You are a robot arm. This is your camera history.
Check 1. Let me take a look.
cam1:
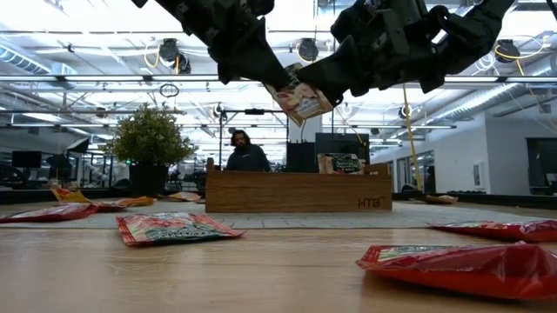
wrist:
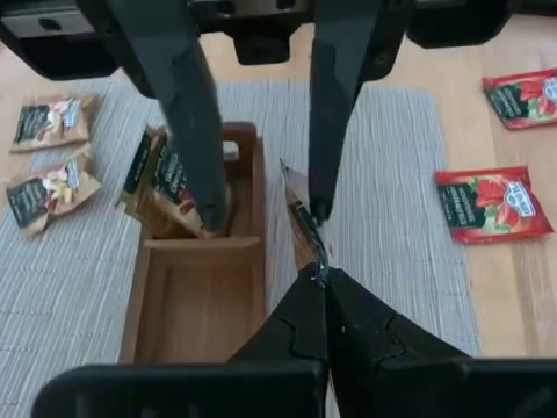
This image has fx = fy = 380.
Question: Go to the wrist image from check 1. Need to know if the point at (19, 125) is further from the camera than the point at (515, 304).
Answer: yep

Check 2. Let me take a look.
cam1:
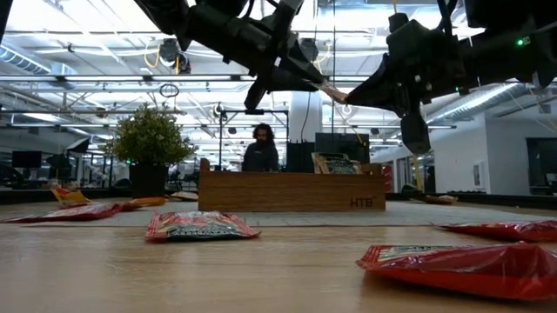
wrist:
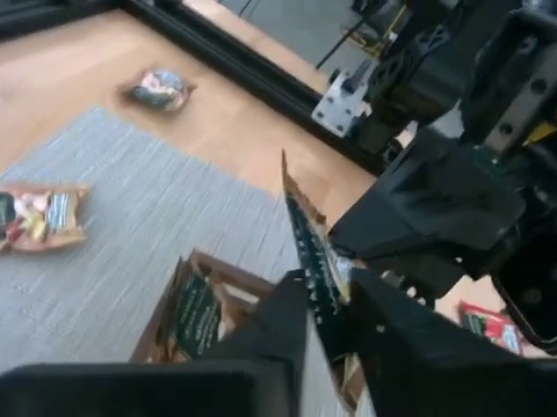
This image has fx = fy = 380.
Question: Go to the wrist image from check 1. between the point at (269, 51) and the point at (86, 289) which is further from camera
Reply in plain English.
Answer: The point at (86, 289) is the farther one.

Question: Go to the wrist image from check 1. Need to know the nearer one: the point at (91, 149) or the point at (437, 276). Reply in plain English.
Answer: The point at (437, 276) is closest.

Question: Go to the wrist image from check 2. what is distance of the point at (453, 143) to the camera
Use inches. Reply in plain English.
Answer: 6.7 inches, roughly.

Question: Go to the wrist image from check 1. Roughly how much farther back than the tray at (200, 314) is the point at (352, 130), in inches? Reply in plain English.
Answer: The point at (352, 130) is farther by 3.7 inches.

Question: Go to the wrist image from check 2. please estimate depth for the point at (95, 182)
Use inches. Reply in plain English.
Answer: I'd say 12.0 inches.

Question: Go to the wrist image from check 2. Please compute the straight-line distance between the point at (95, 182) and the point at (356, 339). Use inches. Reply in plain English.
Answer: I'd say 10.8 inches.

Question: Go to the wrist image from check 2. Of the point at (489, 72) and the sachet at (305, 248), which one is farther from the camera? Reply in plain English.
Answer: The farther one is the point at (489, 72).

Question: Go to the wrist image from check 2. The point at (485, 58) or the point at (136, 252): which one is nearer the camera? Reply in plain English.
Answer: Looks like the point at (485, 58).

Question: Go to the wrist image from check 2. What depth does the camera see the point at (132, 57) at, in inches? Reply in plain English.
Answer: It's about 17.0 inches away.

